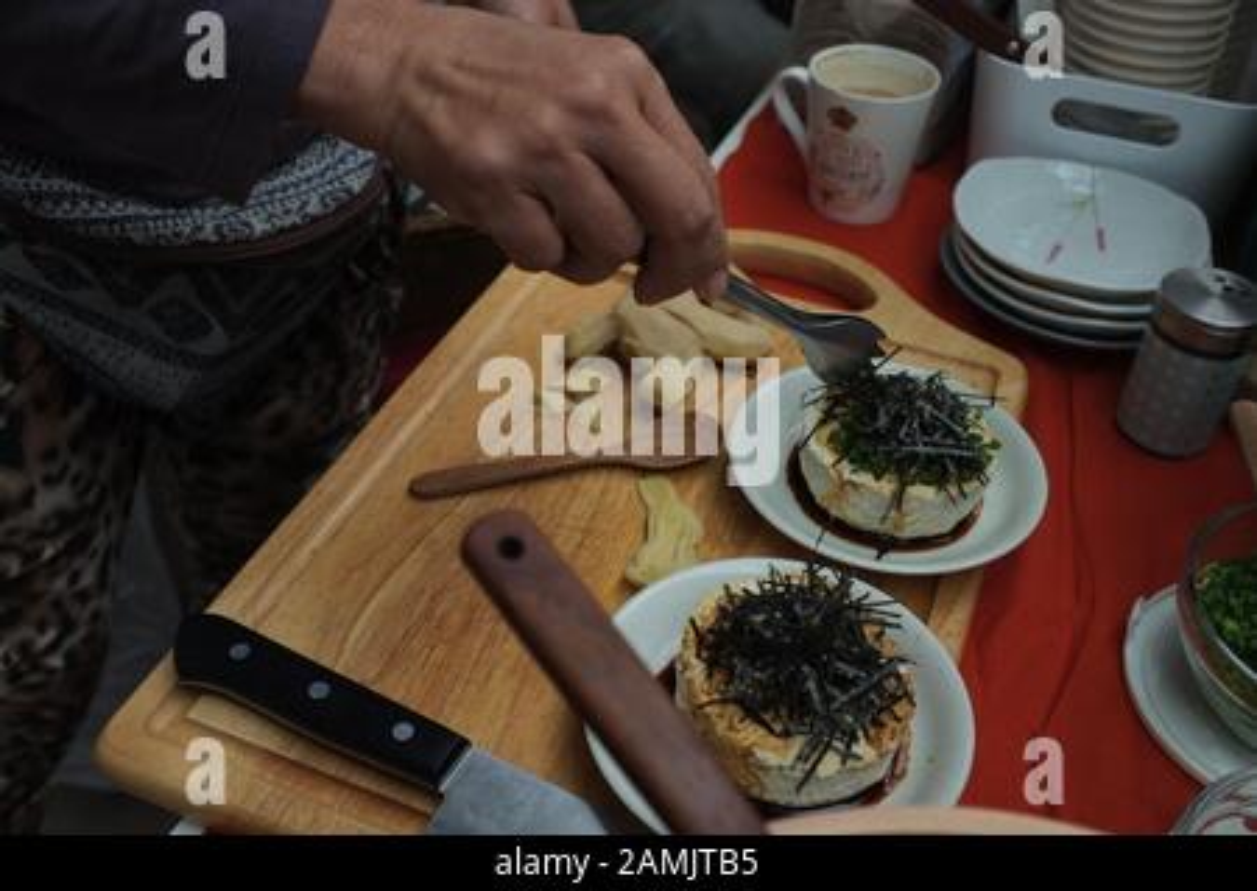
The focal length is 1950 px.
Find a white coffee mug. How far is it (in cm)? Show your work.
Position in the image: (858, 127)
Edge pixels: (847, 222), (870, 46)
Size in pixels = sqrt((870 - 847)^2 + (222 - 46)^2) = 177 px
Real size ≈ 9.8 cm
Depth = focal length * real size / size in pixels = 1950 * 9.8 / 177 = 108.0 cm
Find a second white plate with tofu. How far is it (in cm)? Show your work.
Position in the image: (803, 526)
Edge pixels: (730, 453), (1037, 523)
Size in pixels = sqrt((1037 - 730)^2 + (523 - 453)^2) = 315 px
Real size ≈ 14.7 cm
Depth = focal length * real size / size in pixels = 1950 * 14.7 / 315 = 91.0 cm
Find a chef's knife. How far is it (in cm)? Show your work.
Position in the image: (381, 733)
Edge pixels: (180, 632), (604, 833)
Size in pixels = sqrt((604 - 180)^2 + (833 - 632)^2) = 469 px
Real size ≈ 18.5 cm
Depth = focal length * real size / size in pixels = 1950 * 18.5 / 469 = 76.9 cm
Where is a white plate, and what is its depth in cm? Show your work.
Position in the image: (914, 641)
Edge pixels: (615, 624), (973, 733)
Size in pixels = sqrt((973 - 615)^2 + (733 - 624)^2) = 374 px
Real size ≈ 15.4 cm
Depth = focal length * real size / size in pixels = 1950 * 15.4 / 374 = 80.3 cm
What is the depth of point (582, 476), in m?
0.92
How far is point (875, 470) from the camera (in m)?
0.87
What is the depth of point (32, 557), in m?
0.91
